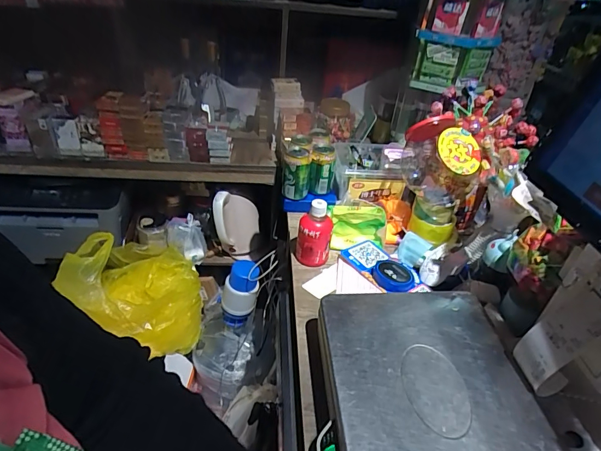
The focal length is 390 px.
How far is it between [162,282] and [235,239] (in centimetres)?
27.8

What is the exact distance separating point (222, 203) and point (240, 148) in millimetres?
192

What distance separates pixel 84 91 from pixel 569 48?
241.7cm

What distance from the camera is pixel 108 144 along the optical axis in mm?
1110

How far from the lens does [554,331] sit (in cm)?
48.2

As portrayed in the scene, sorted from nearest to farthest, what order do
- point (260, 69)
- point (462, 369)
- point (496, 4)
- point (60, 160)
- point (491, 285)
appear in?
1. point (462, 369)
2. point (491, 285)
3. point (496, 4)
4. point (60, 160)
5. point (260, 69)

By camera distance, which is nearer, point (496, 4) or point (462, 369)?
point (462, 369)

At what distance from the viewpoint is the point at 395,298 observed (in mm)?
649

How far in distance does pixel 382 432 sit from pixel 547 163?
0.394m

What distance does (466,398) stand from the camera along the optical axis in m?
0.500

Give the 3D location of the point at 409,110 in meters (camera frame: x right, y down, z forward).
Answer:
(0.318, -0.336, 1.153)

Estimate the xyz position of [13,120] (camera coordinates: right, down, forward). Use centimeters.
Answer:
(-76.6, -28.2, 105.5)

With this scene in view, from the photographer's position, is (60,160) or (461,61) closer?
(461,61)

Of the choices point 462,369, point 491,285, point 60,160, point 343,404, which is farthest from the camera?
point 60,160

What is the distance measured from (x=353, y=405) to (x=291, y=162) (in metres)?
0.574

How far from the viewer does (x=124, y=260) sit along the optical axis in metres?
1.277

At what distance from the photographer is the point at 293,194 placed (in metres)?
0.974

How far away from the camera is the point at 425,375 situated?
1.733ft

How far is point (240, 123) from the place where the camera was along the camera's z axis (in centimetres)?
138.6

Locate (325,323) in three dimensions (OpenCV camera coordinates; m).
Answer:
(0.037, 0.147, 0.595)

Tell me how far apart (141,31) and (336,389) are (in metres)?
1.174

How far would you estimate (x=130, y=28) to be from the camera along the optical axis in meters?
1.184

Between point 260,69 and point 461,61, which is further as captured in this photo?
point 260,69
